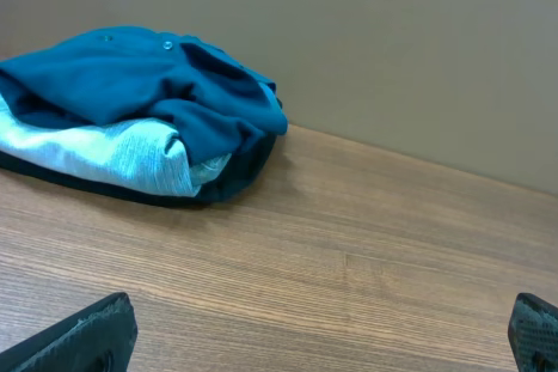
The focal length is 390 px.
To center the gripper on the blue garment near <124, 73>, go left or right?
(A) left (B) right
A

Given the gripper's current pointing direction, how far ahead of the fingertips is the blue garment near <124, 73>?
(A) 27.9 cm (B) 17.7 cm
A

